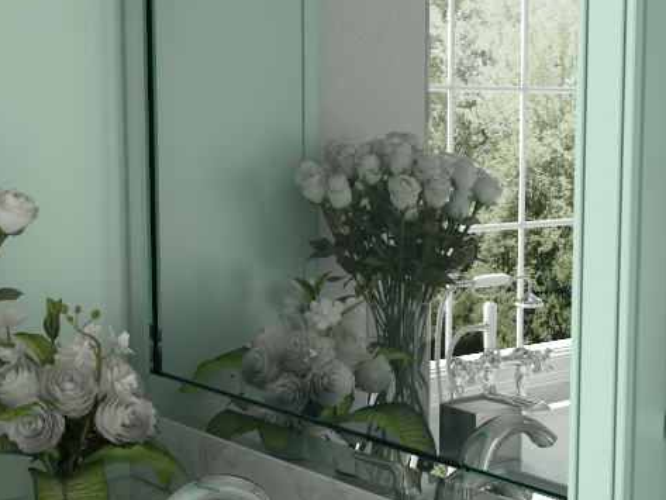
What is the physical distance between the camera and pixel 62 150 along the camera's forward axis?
7.26 feet

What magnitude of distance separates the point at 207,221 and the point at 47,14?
1.53 feet

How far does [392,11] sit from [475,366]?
0.49 metres

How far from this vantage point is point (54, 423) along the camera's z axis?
1919 millimetres

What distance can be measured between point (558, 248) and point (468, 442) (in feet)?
1.01

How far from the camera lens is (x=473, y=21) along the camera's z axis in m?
1.58

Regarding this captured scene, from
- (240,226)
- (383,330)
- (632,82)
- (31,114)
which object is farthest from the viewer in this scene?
(31,114)

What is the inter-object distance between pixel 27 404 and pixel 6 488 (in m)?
0.39

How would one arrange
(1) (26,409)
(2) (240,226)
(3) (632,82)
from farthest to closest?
1. (2) (240,226)
2. (1) (26,409)
3. (3) (632,82)

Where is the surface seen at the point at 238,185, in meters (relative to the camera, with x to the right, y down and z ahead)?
(-0.15, -0.10, 2.02)

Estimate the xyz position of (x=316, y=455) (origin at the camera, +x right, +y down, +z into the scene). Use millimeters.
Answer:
(-26, 311, 1878)

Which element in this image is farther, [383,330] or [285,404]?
[285,404]

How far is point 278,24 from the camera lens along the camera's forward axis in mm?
1908

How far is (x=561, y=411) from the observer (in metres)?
1.50

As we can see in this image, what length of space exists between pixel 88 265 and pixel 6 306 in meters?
0.17

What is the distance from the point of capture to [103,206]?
89.4 inches

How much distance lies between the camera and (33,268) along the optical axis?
219cm

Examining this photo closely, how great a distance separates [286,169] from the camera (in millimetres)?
1916

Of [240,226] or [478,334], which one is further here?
[240,226]

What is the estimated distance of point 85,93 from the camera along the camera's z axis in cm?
223

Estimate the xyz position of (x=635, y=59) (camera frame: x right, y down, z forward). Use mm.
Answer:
(206, -129, 851)

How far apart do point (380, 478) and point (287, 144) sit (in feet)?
1.72
